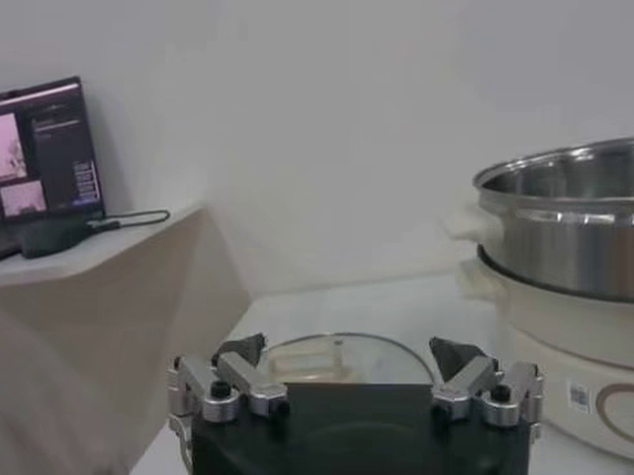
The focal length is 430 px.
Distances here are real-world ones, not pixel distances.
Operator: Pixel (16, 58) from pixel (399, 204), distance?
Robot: 77.6 cm
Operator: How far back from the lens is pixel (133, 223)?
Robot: 67.4 cm
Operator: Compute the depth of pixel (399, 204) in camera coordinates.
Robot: 75.6 cm
